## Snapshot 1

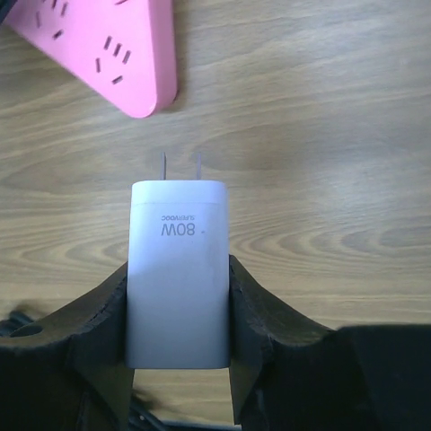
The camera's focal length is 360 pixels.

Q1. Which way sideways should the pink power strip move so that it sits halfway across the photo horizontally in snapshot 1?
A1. right

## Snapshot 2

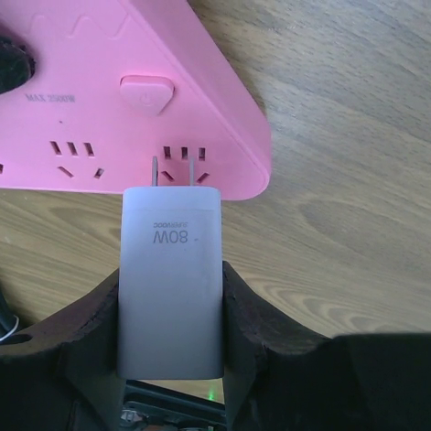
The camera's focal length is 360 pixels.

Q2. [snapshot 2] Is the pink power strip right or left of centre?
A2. left

